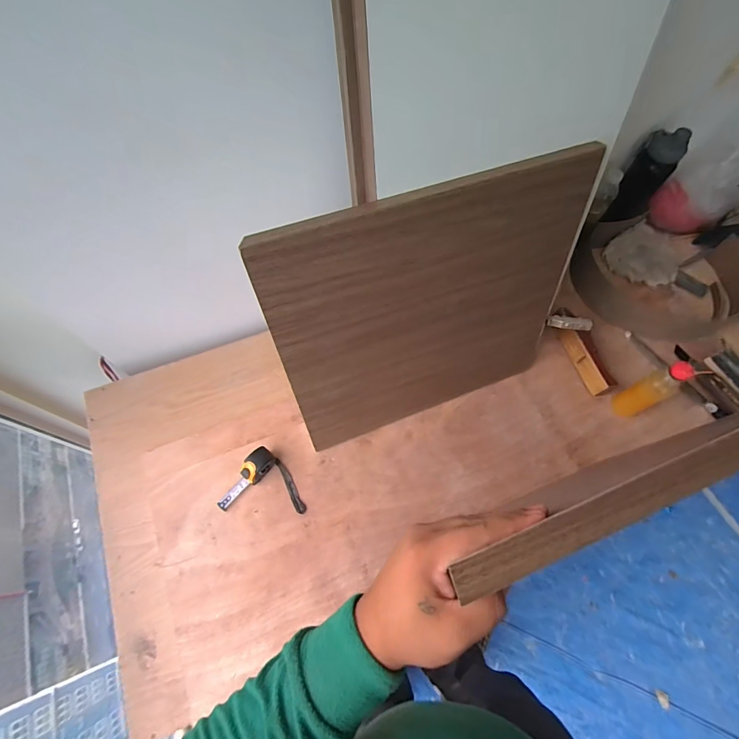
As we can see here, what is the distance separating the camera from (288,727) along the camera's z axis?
254 millimetres

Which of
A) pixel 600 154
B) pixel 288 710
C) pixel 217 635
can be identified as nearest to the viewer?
pixel 288 710

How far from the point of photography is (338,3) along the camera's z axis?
1.137ft

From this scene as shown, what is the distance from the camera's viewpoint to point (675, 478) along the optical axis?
0.270 m

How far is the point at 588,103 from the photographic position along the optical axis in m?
0.490

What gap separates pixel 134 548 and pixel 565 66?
0.951 meters

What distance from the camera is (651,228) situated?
969 millimetres

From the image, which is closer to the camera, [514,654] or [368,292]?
[368,292]

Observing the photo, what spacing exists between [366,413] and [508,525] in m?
0.461

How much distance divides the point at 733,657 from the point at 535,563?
4.761 ft

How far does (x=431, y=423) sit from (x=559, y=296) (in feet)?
1.456

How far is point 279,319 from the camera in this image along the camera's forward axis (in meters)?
0.481

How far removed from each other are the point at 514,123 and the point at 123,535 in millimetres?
892

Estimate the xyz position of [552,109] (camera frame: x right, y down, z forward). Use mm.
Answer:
(238, -338, 503)

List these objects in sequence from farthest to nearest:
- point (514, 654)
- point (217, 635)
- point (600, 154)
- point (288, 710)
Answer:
point (514, 654) → point (217, 635) → point (600, 154) → point (288, 710)

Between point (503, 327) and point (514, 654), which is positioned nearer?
point (503, 327)

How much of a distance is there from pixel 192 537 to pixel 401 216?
24.20 inches

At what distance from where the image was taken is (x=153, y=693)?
1.928ft

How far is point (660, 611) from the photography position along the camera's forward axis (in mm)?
1168

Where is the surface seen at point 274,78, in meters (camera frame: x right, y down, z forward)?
(-0.221, -0.676, 0.897)

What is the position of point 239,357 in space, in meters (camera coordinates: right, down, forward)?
(-0.279, -0.026, 0.831)

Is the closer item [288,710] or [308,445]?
[288,710]

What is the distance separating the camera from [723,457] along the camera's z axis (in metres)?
0.275
